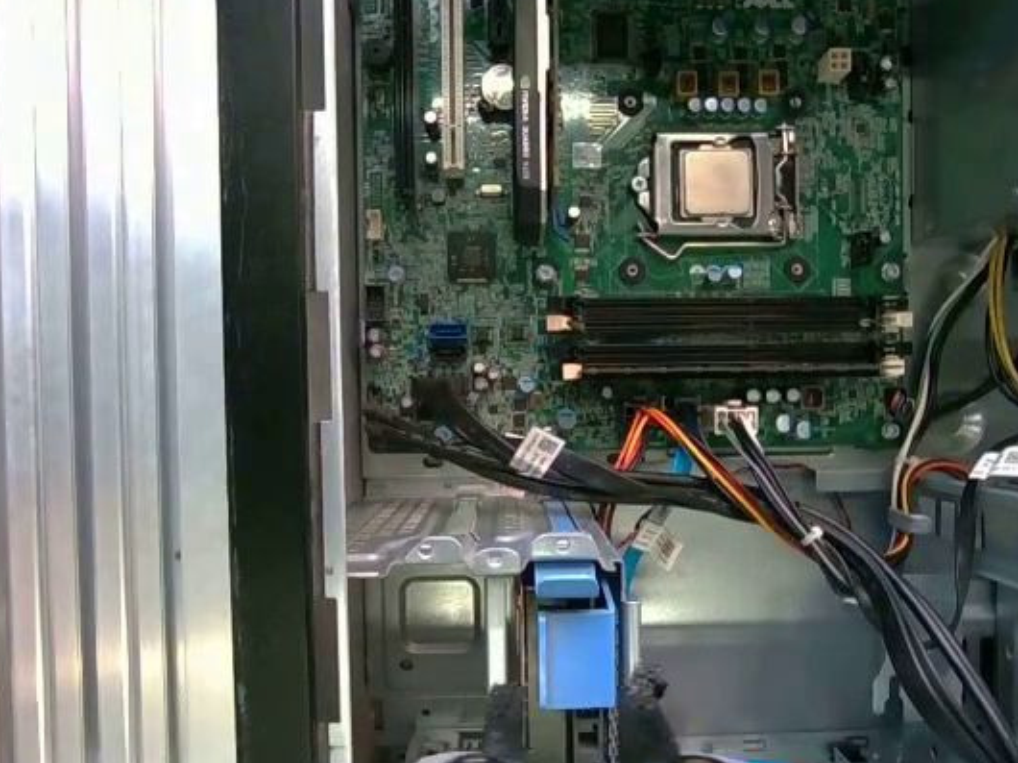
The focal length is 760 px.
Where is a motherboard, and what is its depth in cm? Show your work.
Pixel: (636, 196)
Opposite edges: (363, 199), (905, 199)
Size in the image = 905 - 363 = 542 px
True size ~ 24.5 cm
Distance from the camera = focal length * true size / size in the image = 760 * 24.5 / 542 = 34.4 cm
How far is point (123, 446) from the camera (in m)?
0.353
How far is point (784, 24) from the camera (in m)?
0.339
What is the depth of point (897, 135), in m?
0.344
